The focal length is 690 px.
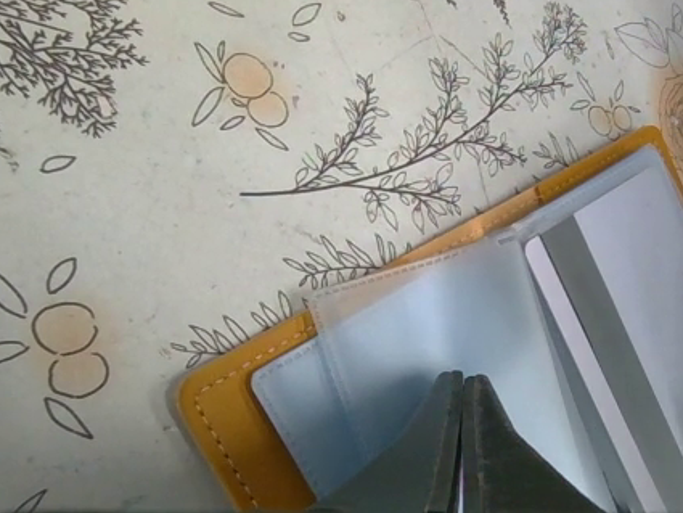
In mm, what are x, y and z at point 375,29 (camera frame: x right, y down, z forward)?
(9, -53, 167)

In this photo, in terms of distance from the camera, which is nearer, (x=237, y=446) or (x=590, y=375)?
(x=237, y=446)

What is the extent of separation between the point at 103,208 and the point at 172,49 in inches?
1.38

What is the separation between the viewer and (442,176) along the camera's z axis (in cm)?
16.7

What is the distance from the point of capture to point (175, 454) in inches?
5.08

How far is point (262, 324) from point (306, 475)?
31 mm

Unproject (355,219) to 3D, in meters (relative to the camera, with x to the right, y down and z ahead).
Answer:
(0.004, -0.008, 0.155)

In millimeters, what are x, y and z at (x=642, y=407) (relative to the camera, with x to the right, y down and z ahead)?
(76, 38, 163)

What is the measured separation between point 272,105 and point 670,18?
0.501 ft

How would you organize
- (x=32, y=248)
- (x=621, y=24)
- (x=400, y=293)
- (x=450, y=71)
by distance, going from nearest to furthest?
1. (x=32, y=248)
2. (x=400, y=293)
3. (x=450, y=71)
4. (x=621, y=24)

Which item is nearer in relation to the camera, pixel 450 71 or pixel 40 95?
pixel 40 95

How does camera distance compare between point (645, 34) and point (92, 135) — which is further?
point (645, 34)

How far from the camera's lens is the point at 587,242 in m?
0.165

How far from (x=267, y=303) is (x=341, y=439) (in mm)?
31

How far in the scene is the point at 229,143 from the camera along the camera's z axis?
5.73 inches

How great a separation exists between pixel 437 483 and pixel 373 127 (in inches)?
3.77

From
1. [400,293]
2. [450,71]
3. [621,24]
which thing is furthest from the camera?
[621,24]

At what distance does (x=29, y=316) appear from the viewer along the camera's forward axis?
0.124 m

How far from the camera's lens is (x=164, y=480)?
0.127 m

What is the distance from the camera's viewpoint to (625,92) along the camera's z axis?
0.205 m

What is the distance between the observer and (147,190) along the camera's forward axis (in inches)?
5.38

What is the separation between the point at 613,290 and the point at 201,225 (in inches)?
3.88

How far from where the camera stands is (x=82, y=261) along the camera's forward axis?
0.130 meters
